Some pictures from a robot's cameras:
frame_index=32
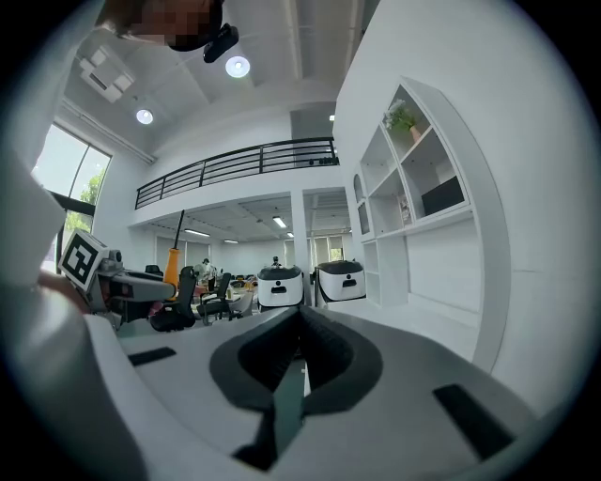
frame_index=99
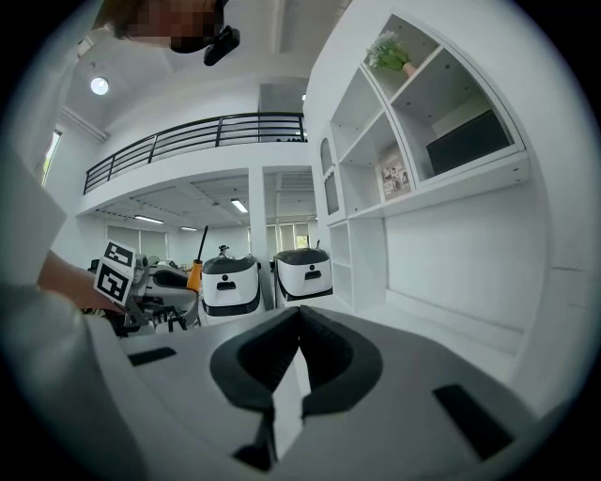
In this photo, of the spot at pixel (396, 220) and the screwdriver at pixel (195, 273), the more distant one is the spot at pixel (396, 220).
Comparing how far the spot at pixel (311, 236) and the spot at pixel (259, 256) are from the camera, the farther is the spot at pixel (311, 236).
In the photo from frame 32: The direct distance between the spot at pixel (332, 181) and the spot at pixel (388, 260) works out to 186 cm.
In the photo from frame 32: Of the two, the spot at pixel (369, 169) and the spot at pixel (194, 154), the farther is the spot at pixel (194, 154).
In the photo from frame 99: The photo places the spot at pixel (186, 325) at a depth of 90 cm.
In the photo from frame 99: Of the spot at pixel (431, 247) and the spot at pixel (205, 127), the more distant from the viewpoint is the spot at pixel (205, 127).
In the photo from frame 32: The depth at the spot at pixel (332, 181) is 235 cm.
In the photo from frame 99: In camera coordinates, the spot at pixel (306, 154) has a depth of 203 cm.
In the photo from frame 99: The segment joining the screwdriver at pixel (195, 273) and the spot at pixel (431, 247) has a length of 78 cm.
